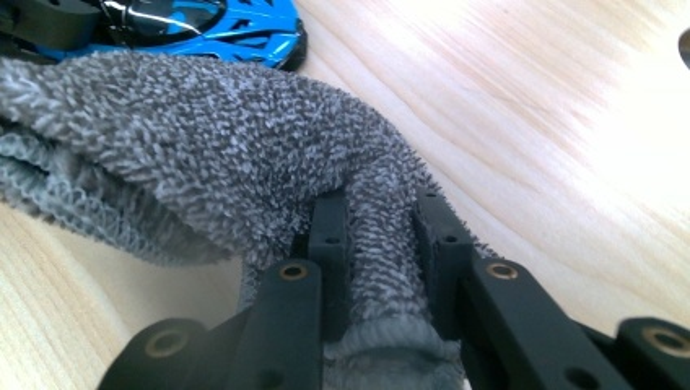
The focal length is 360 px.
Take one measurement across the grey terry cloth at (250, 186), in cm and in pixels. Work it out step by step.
Physical span ~ 5.3 cm
Opposite edges: (207, 262), (311, 80)
Span in pixels = sqrt((311 - 207)**2 + (262 - 80)**2) = 210 px
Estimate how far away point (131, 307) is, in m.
0.12
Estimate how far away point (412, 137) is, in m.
0.15
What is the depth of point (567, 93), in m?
0.17
